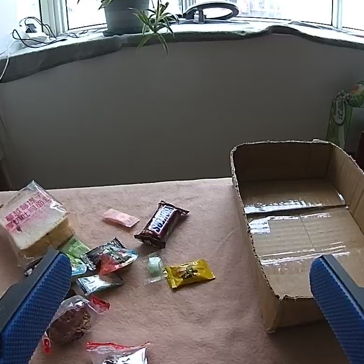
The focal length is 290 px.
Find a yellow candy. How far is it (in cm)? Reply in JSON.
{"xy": [189, 273], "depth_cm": 28.7}
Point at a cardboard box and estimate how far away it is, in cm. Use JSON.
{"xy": [318, 233], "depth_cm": 32.6}
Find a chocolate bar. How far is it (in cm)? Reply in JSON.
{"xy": [162, 224], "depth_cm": 33.6}
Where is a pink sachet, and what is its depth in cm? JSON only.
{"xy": [120, 218], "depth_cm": 36.9}
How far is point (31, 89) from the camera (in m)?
0.736
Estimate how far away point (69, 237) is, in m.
0.338
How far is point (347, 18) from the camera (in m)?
1.384
